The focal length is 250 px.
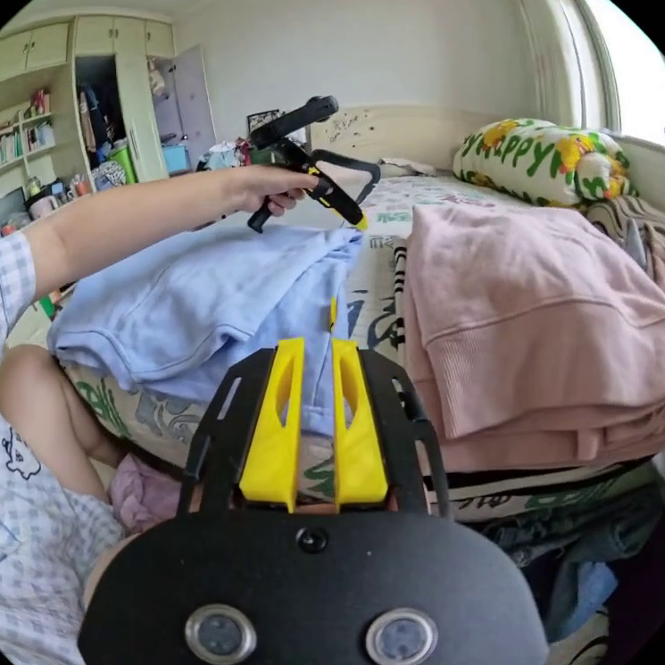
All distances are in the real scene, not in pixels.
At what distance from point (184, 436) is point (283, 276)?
26.9 centimetres

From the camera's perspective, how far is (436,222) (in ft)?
1.14

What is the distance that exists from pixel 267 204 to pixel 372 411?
0.39 m

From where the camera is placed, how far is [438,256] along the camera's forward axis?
266mm

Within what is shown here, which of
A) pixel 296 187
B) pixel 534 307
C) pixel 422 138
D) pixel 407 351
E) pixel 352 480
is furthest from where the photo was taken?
pixel 422 138

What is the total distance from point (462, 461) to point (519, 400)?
0.07m

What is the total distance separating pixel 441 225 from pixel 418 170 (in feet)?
6.30

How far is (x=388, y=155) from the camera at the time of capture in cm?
204.2

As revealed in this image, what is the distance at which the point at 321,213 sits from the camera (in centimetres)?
64.7

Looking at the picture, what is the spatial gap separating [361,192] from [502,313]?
3.649 ft

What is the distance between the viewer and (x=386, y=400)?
0.09 m

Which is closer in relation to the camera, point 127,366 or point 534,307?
point 534,307

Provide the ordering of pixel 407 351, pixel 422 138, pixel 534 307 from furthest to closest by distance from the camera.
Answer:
pixel 422 138 → pixel 407 351 → pixel 534 307

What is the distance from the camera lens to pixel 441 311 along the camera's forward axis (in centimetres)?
22.0

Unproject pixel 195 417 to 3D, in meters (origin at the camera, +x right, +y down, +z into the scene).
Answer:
(-0.181, 0.111, 0.288)

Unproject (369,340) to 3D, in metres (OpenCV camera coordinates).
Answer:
(0.040, 0.008, 0.272)

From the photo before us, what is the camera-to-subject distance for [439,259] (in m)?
0.26

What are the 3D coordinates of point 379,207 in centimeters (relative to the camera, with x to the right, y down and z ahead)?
(16.3, -42.0, 78.2)

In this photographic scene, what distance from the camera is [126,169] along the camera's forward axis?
5.435 feet

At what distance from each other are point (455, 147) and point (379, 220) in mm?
2133

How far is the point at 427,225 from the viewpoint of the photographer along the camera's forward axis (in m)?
0.34

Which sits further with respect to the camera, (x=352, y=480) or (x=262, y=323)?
(x=262, y=323)

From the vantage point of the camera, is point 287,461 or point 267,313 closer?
point 287,461
